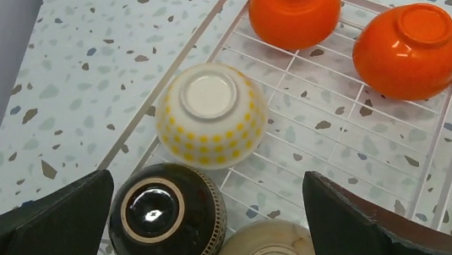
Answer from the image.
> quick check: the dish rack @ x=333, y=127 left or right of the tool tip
right
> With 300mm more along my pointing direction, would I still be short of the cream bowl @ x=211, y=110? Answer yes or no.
No.
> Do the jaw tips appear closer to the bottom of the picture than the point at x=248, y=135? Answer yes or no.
Yes.
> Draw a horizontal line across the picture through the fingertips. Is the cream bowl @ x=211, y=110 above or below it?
Above.
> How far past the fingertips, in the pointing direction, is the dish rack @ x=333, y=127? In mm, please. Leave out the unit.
180
